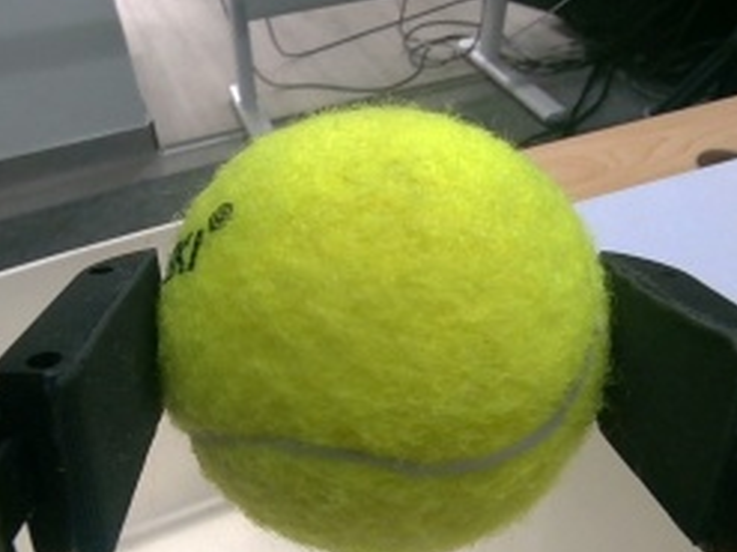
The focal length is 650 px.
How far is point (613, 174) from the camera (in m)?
0.52
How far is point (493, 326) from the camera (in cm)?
8.4
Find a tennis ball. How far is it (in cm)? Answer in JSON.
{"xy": [383, 299], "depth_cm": 8.3}
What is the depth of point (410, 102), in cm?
191.5
